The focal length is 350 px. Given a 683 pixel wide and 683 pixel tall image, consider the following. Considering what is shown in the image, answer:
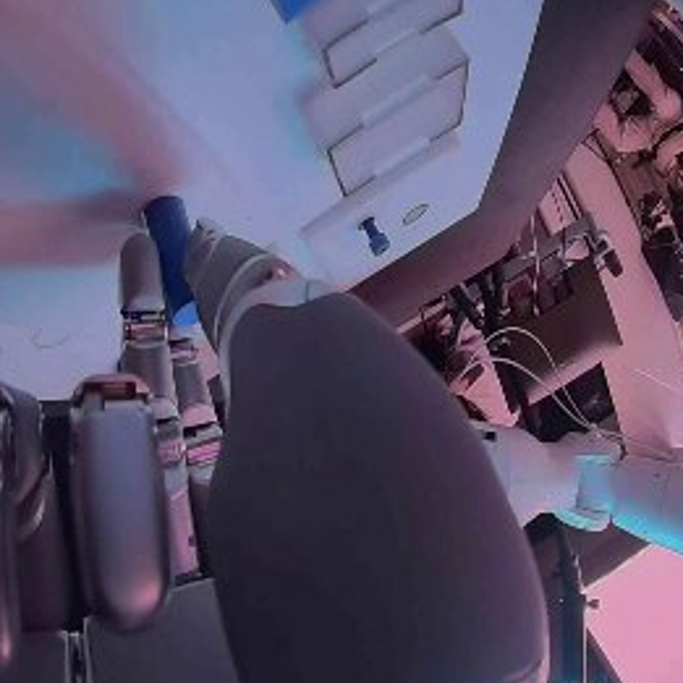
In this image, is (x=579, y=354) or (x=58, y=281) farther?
(x=579, y=354)

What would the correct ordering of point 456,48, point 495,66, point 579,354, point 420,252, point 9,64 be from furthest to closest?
point 579,354 > point 420,252 > point 495,66 > point 456,48 > point 9,64

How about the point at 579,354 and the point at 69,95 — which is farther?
the point at 579,354

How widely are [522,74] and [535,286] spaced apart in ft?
4.671

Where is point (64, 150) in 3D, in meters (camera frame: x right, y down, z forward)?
(-0.086, -0.052, 0.084)

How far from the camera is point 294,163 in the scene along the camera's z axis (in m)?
0.160

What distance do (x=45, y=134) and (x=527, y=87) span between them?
0.863 ft

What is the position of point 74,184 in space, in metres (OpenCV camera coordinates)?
(-0.092, -0.047, 0.096)

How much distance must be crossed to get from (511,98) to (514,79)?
0.059ft

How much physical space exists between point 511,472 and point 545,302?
1263 millimetres

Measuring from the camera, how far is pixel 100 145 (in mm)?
92

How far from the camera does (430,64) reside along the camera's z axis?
0.121 meters

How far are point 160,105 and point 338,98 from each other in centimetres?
6.4

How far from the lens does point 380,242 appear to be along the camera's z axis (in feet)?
0.749

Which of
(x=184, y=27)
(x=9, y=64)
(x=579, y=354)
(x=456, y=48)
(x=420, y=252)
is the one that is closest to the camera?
(x=9, y=64)

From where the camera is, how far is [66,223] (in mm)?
106

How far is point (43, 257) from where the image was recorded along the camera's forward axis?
11.0 cm

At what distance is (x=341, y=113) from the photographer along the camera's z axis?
12.6 cm

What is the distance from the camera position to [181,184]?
13.0 centimetres

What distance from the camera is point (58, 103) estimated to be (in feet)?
0.232

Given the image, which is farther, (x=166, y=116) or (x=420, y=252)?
(x=420, y=252)

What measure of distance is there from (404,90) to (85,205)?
0.129m

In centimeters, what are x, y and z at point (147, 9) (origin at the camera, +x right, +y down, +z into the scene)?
(-4.7, -7.3, 6.8)
